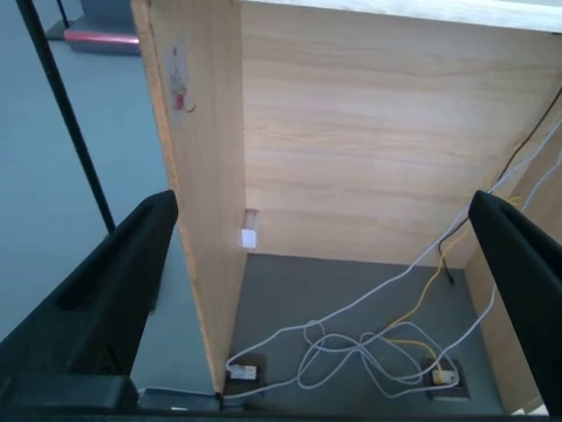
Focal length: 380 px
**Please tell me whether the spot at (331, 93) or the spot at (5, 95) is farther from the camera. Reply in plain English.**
I'd go with the spot at (5, 95).

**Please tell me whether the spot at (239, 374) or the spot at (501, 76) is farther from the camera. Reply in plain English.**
I'd go with the spot at (239, 374).

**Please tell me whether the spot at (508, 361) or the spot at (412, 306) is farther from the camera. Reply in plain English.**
I'd go with the spot at (412, 306).

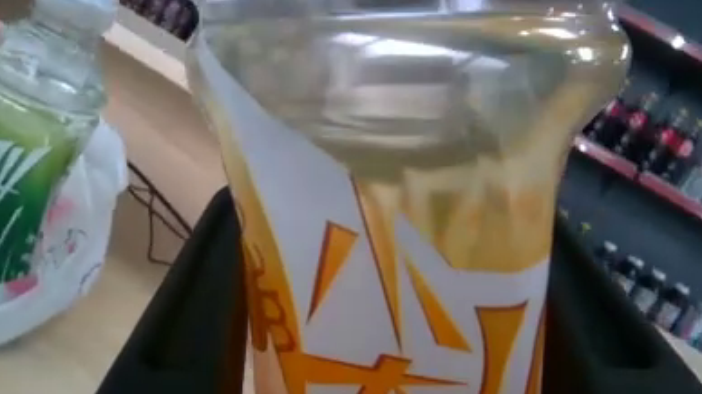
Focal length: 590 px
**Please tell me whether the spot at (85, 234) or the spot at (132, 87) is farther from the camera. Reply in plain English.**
I'd go with the spot at (132, 87).

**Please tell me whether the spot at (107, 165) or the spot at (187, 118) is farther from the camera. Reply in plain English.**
I'd go with the spot at (187, 118).

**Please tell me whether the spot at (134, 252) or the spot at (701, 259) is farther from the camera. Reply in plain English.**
I'd go with the spot at (701, 259).

